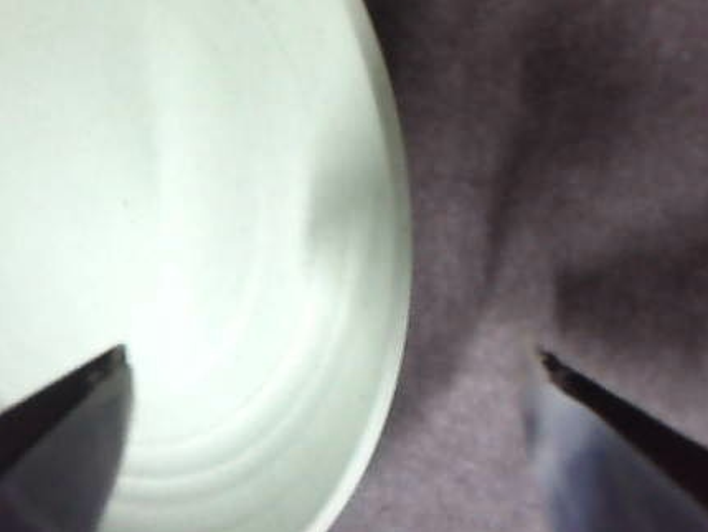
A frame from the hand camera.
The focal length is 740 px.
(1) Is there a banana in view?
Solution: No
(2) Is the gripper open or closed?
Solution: Open
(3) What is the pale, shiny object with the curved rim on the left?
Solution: A plate or shallow bowl
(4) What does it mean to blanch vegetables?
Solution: Boil them briefly, then cool them in ice water
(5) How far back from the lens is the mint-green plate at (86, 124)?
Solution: The camera is 17.0 centimeters from the mint-green plate at (86, 124).
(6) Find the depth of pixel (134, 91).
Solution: About 16.2 centimeters from the camera.
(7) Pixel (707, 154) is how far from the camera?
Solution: Around 12.4 centimeters.
